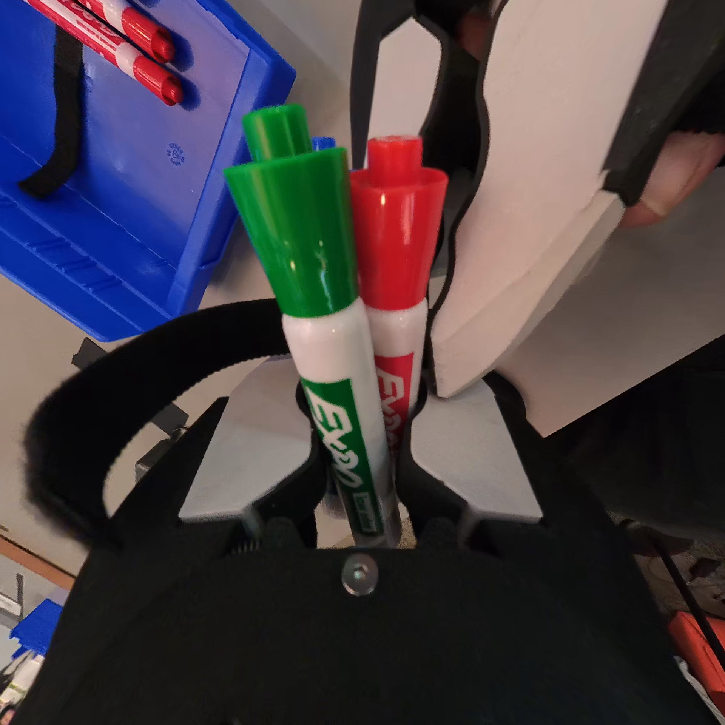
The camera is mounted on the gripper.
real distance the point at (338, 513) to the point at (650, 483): 16 inches
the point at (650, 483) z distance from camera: 13 inches
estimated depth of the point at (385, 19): 3 inches
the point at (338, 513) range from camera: 4 inches
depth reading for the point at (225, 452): 3 inches
